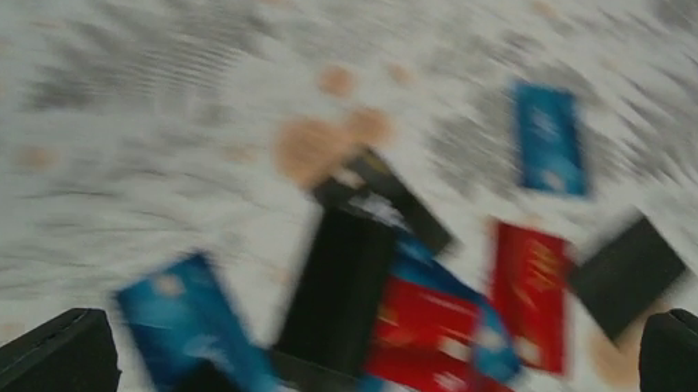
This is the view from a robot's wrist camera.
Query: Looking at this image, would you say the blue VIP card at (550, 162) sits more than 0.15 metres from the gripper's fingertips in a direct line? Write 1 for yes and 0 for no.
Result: 1
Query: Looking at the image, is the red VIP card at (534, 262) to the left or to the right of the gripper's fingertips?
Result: right
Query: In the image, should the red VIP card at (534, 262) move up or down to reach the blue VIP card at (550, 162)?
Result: up
